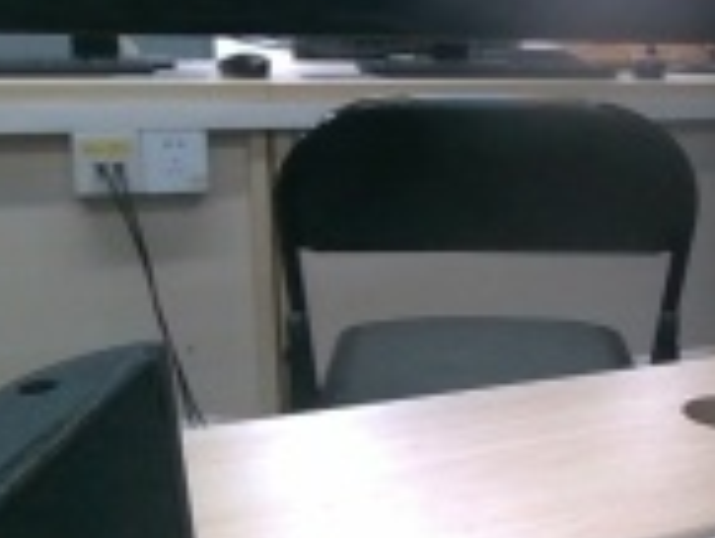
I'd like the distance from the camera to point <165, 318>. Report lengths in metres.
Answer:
1.625 metres.
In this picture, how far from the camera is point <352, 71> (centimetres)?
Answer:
182.3 centimetres.
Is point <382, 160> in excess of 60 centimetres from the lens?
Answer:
Yep.
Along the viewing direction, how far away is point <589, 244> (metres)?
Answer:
1.127 metres.
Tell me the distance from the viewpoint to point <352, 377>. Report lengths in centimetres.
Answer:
130.9 centimetres.
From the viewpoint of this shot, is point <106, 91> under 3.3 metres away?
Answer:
Yep.
